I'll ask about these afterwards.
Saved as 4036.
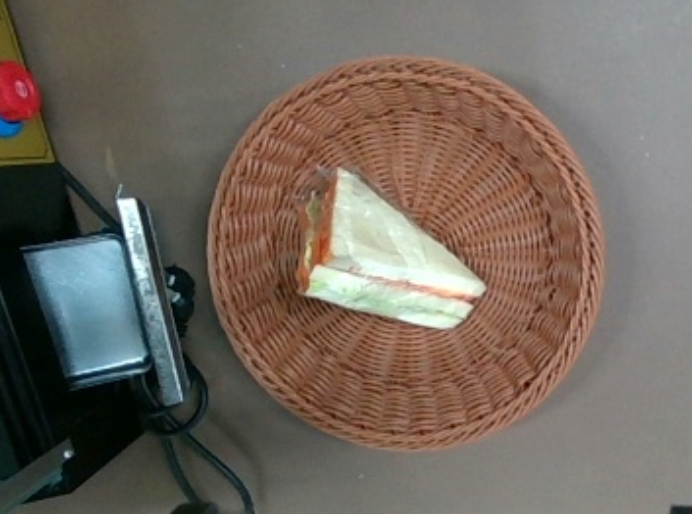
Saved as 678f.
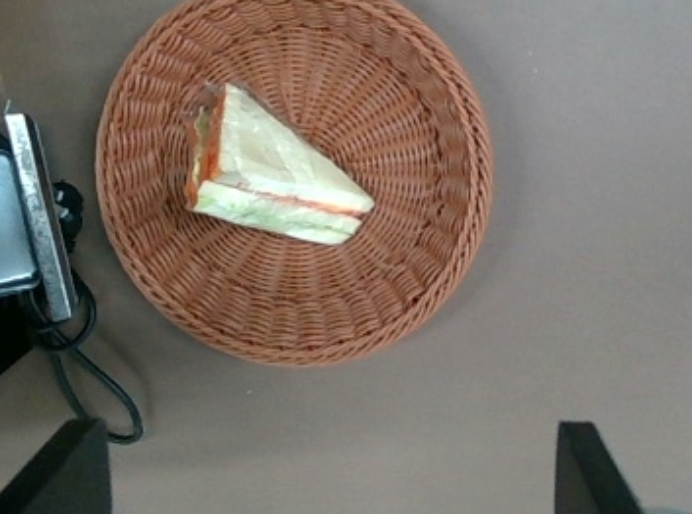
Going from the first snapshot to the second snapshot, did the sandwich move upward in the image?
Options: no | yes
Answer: yes
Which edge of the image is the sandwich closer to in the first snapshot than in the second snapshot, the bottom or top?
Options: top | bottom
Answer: bottom
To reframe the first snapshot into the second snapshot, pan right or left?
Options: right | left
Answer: right
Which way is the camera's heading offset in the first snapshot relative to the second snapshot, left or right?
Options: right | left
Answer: left
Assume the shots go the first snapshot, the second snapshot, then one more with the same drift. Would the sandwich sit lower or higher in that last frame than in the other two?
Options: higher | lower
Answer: higher
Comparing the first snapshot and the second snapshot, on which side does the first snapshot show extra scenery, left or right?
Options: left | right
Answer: left
